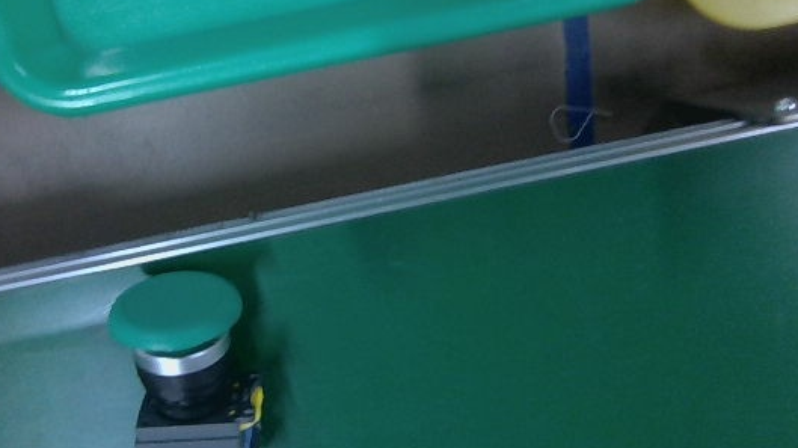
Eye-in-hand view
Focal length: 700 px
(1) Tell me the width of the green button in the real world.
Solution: 3.8 cm.
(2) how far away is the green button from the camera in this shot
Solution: 21.1 cm.
